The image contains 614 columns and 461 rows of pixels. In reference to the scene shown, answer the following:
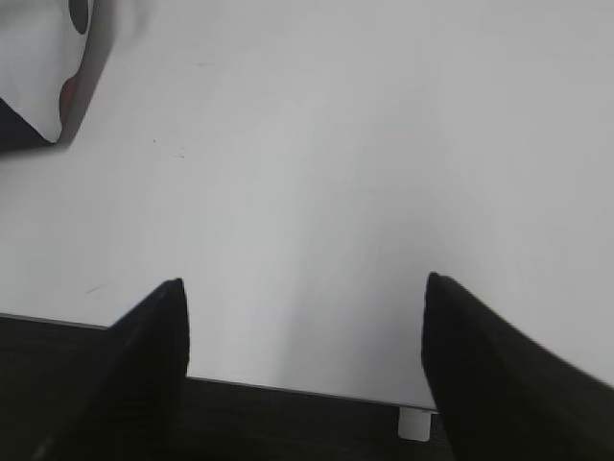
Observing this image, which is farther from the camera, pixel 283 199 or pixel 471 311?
pixel 283 199

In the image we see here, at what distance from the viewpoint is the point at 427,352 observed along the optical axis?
0.117m

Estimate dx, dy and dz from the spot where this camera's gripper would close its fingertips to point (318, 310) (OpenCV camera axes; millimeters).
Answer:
(7, 43, 209)

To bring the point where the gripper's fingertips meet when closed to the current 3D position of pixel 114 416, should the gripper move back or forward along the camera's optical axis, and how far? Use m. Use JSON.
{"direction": "back", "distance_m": 0.043}

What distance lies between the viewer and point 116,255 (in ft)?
1.154

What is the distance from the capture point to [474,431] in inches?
3.59

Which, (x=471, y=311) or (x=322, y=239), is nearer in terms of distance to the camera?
(x=471, y=311)

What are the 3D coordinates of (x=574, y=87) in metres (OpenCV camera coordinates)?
(0.227, -0.108, 0.408)

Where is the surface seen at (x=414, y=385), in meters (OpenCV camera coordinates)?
(0.069, 0.112, 0.309)

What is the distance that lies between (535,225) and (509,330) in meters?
0.293

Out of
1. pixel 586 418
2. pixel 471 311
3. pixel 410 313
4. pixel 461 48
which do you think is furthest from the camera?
pixel 461 48

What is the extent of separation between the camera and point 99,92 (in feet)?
1.374

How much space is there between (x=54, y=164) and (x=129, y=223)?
8.8cm

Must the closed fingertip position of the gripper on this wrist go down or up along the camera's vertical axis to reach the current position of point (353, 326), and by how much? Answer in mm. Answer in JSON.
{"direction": "down", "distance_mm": 52}

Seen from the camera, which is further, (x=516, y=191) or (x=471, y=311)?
(x=516, y=191)

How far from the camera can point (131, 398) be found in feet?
0.279

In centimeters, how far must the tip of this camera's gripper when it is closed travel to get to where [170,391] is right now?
3.7

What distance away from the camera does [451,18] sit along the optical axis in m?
0.447

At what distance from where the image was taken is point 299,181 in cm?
37.5

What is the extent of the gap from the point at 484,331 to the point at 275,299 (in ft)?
0.833

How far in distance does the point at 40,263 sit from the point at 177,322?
11.53 inches

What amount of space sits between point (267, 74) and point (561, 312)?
30.2 centimetres

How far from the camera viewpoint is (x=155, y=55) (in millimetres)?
436

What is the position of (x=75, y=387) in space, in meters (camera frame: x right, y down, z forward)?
(-0.036, 0.027, 0.074)

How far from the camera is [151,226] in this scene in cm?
36.2

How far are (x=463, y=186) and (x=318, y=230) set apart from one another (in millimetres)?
120

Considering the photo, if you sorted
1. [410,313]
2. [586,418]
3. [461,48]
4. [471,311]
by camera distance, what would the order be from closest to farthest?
[586,418] < [471,311] < [410,313] < [461,48]
